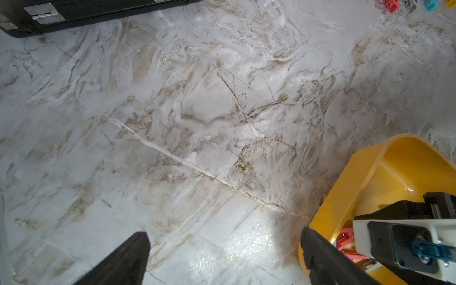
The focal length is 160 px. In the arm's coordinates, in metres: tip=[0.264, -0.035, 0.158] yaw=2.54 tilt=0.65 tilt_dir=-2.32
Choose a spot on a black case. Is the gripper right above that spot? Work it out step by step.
Black case: at (81, 12)
Where the gripper would land: (214, 201)
Offset right in the image ≈ -0.191 m
Offset up in the image ≈ 0.251 m
Image right, in the arm's axes = (cos(yaw), sin(yaw)) = (cos(2.54), sin(2.54)) = (-0.824, 0.566)
Image up, in the arm's axes = (-sin(yaw), cos(yaw)) = (-0.566, -0.824)
Move = offset right × image right + offset up × image up = -0.191 × (-0.824, 0.566) + 0.251 × (-0.566, -0.824) = (0.015, -0.315) m
Goal = tip + move = (0.264, -0.035) + (0.015, -0.315) = (0.279, -0.350) m
Distance to move = √(0.015² + (-0.315)²) = 0.315 m
Lined up (within 0.02 m)? 0.315 ≥ 0.02, so no
